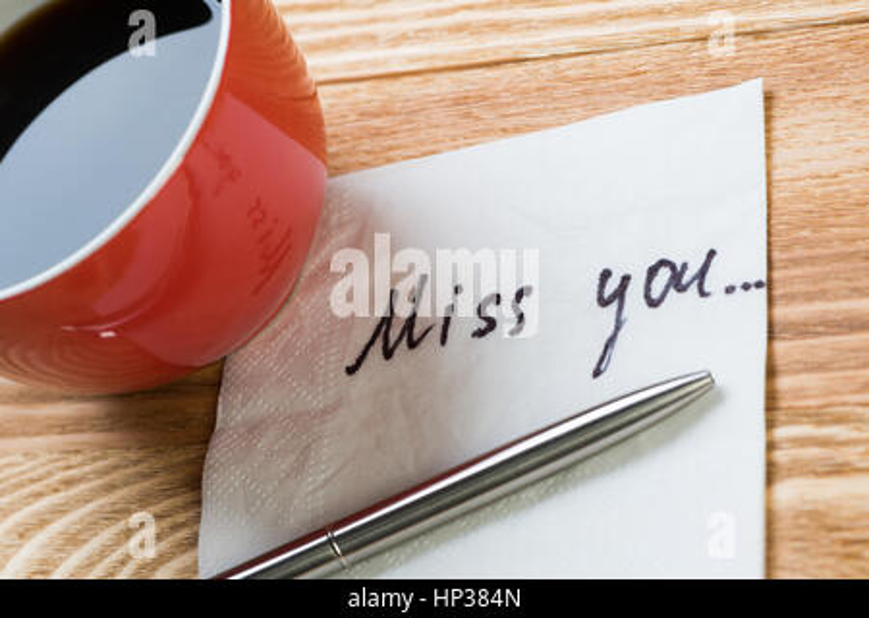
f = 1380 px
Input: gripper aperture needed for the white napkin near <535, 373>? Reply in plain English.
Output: I'd put it at 11.7 cm.
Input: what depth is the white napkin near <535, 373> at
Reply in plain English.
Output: 25.4 cm from the camera.
